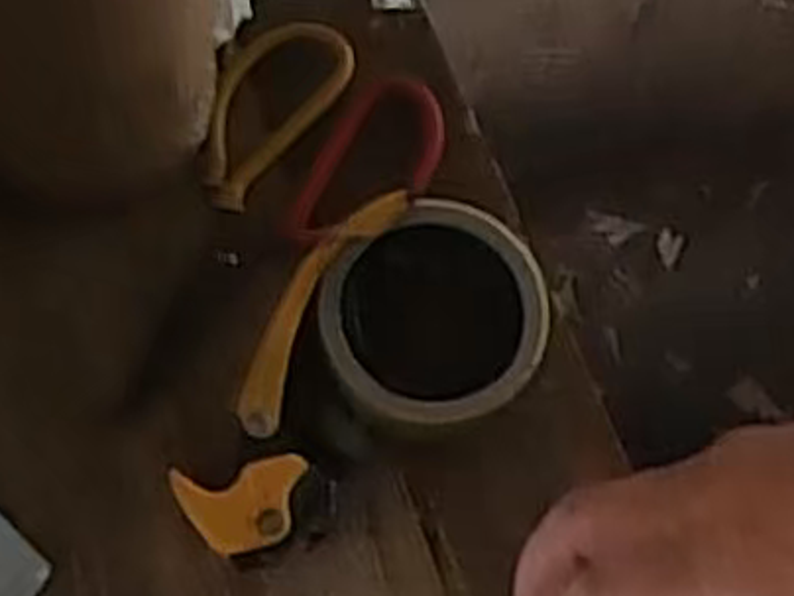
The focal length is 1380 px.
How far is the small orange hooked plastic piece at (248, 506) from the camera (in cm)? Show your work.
Endpoints: (168, 474), (307, 474)
True size ≈ 5.2 cm
Size in the image = 307 - 168 = 139 px
Distance from the camera = focal length * true size / size in the image = 1380 * 5.2 / 139 = 51.6 cm
